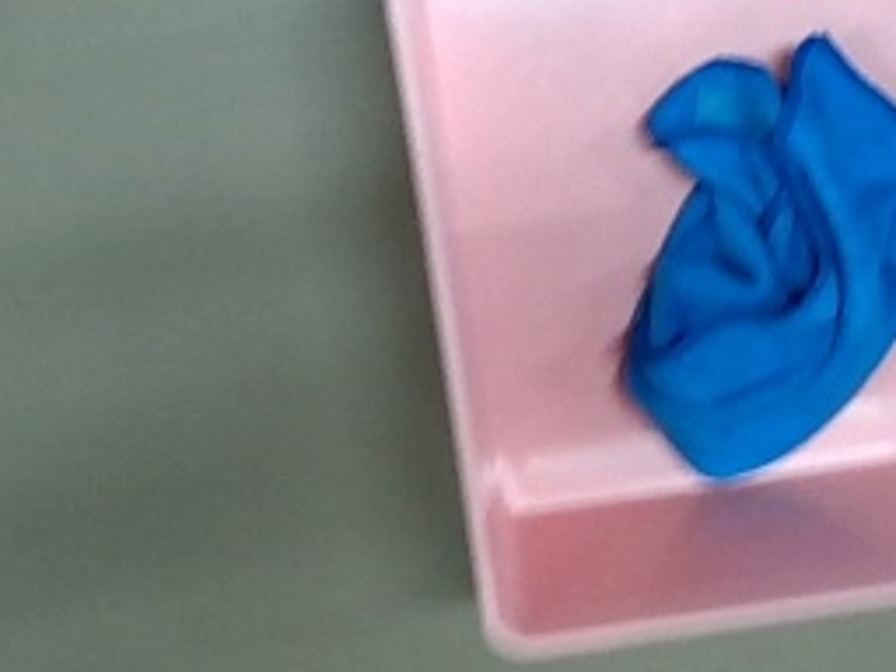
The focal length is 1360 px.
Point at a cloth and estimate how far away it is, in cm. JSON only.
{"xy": [789, 267], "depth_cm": 50.0}
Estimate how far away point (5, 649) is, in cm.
56.4
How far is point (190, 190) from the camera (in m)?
0.520
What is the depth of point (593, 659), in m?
0.560
